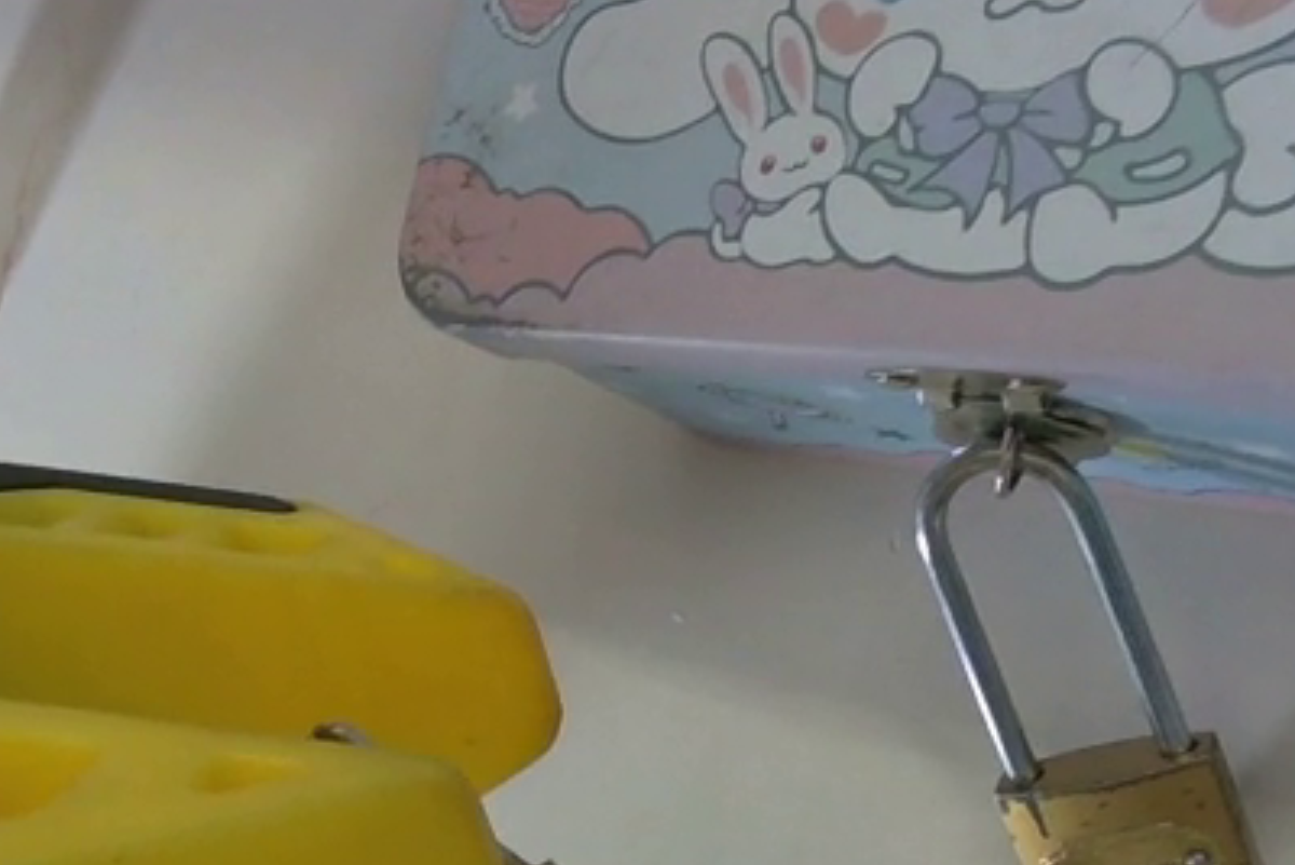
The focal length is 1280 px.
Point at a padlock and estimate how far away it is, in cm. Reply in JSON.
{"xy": [1131, 837], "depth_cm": 17.0}
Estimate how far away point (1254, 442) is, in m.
0.145
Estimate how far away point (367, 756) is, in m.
0.079
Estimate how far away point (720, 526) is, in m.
0.237
